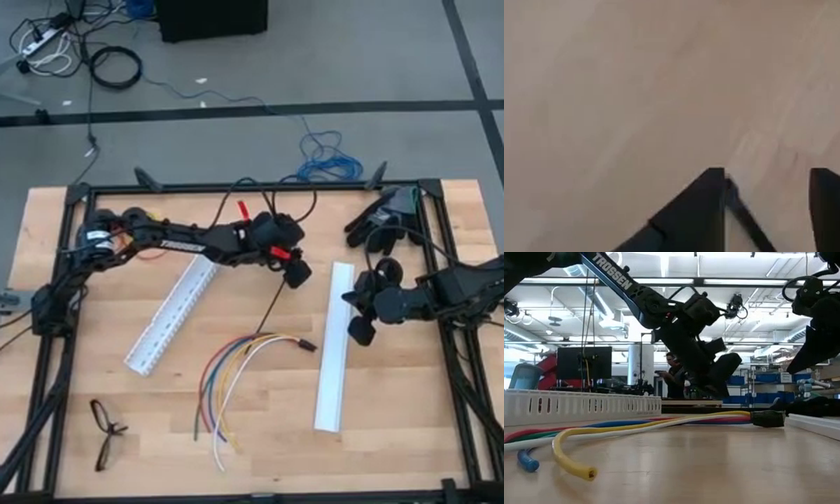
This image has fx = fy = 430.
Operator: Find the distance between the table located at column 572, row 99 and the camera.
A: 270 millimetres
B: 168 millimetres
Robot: B
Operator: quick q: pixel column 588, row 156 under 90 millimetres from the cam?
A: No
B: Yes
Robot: A
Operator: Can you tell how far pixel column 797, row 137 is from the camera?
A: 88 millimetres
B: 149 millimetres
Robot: B
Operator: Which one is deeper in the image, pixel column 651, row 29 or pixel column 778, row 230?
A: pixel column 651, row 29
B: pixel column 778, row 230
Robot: A
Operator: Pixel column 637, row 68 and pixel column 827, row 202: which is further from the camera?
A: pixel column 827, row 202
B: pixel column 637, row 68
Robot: B
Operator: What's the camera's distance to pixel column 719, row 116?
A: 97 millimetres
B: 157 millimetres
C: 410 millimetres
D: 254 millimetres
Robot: B
